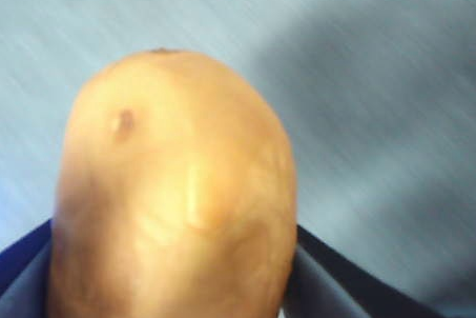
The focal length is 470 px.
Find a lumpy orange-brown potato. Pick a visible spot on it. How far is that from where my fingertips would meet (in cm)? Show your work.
Where the fingertips would meet: at (174, 225), depth: about 13.4 cm
Lumpy orange-brown potato: at (173, 236), depth: about 8.3 cm
Forward = object depth - fingertip depth = 8.3 - 13.4 = -5.1 cm
Right of the fingertips: about 0.0 cm
Down from the fingertips: about -0.8 cm
Distance = sqrt(forward^2 + right^2 + down^2) = sqrt((-5.1)^2 + 0.0^2 + (-0.8)^2) = 5.2 cm
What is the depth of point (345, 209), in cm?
25.8
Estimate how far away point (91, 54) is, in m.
0.251
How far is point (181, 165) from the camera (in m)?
0.086
